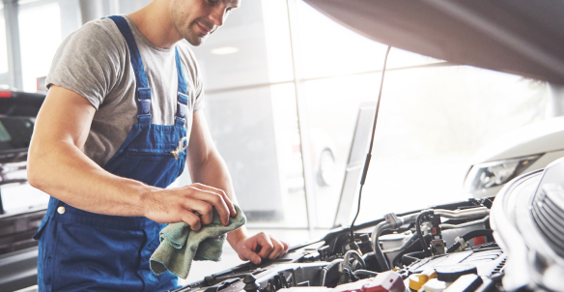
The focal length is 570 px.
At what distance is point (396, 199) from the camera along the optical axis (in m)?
6.41

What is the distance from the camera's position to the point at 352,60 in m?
1.48

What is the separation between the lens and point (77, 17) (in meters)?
7.41

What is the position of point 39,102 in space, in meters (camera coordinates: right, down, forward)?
(-1.22, -0.22, 2.85)

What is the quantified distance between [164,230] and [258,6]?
5.13 metres

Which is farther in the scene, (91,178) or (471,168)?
(471,168)

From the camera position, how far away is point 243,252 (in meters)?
1.53

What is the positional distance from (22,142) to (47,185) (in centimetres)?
166

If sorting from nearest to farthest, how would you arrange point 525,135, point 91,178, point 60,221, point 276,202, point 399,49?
point 399,49 < point 91,178 < point 60,221 < point 525,135 < point 276,202

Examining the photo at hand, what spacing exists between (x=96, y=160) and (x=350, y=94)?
178 inches

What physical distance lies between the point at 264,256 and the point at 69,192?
1.76ft

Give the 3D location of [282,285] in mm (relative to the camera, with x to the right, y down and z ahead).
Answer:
(1, 298, 1231)

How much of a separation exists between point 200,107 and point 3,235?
4.08 ft

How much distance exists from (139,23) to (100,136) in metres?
0.35

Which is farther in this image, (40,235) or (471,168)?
(471,168)

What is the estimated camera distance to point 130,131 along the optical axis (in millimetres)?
1508

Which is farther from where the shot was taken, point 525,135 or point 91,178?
point 525,135

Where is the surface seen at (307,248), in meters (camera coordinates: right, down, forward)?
(0.07, 0.28, 1.61)

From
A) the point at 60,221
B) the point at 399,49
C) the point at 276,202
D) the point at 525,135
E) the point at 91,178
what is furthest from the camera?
the point at 276,202

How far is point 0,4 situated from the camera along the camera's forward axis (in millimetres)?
7886

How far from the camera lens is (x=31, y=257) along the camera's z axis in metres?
2.56

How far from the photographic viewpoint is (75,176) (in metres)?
1.20

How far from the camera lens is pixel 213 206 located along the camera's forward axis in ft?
3.59
